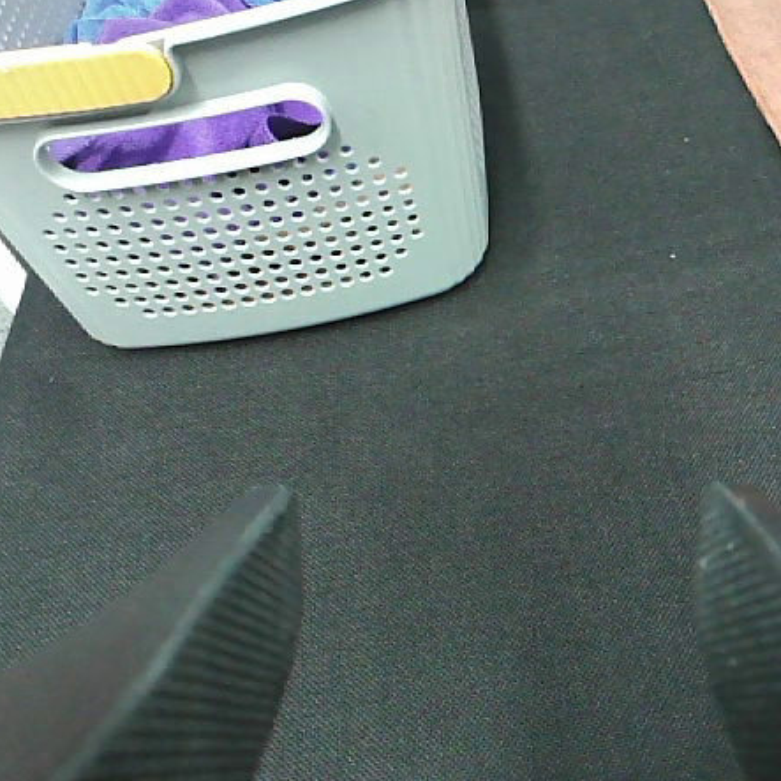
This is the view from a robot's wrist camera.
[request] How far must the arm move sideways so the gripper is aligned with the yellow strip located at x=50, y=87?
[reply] 16.4 centimetres left
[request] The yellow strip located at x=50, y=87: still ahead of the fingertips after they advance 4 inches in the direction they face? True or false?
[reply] True
